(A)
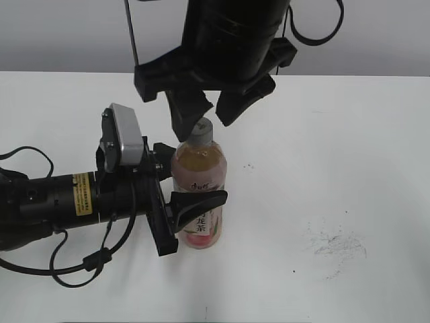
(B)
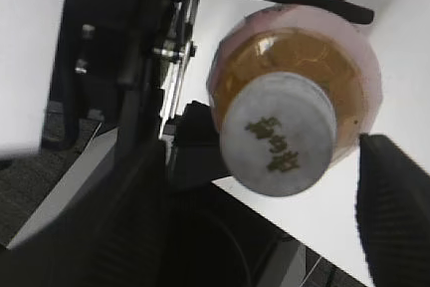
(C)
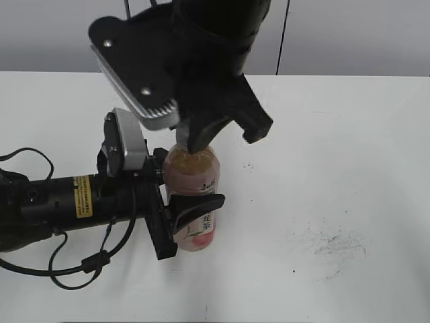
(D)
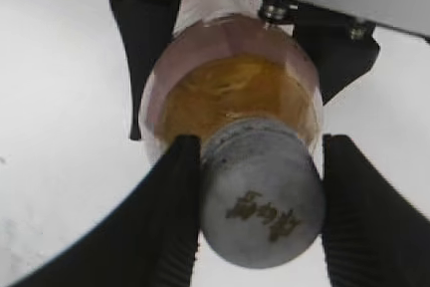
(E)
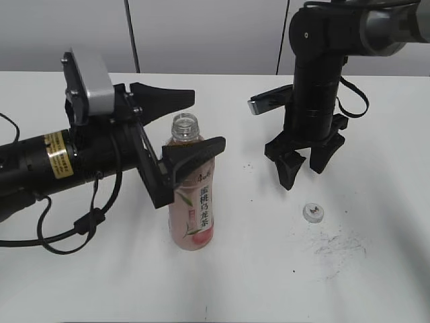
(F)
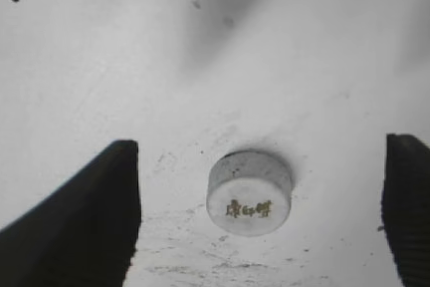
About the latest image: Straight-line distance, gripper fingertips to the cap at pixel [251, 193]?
4.5 cm.
